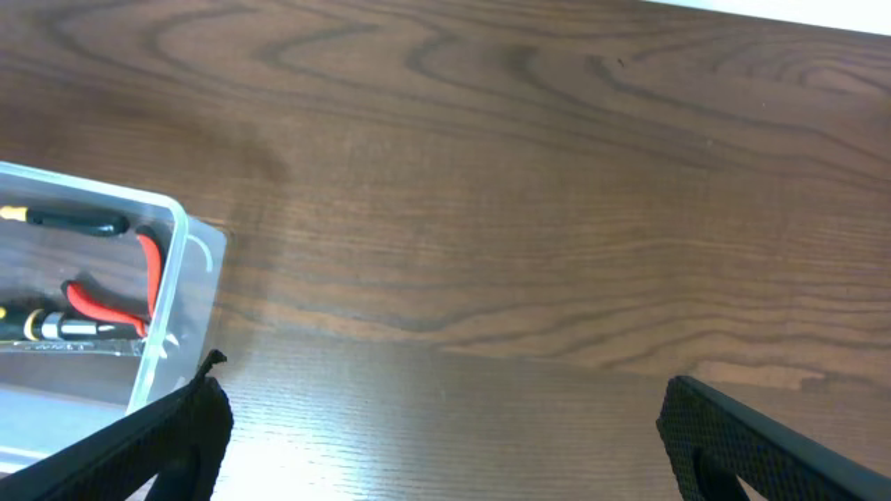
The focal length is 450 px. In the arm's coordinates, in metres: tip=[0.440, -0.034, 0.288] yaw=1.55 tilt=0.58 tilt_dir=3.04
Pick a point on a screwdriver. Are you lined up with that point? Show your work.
Screwdriver: at (38, 324)
Going straight down, the gripper lands at: (425, 341)
Gap right in the picture: about -0.303 m
Gap up in the picture: about 0.013 m
Picture right, in the arm's axes = (cos(yaw), sin(yaw)) = (cos(1.55), sin(1.55)) = (0.021, 1.000)
Picture up, in the arm's axes = (-sin(yaw), cos(yaw)) = (-1.000, 0.021)
Move = gap right * picture right + gap up * picture up = -0.303 * (0.021, 1.000) + 0.013 * (-1.000, 0.021) = (-0.019, -0.303) m
Goal = tip + move = (0.440, -0.034) + (-0.019, -0.303) = (0.421, -0.337) m
Distance to move = sqrt((-0.019)^2 + (-0.303)^2) = 0.304 m
Lined up (within 0.02 m)? 0.304 >= 0.02, so no
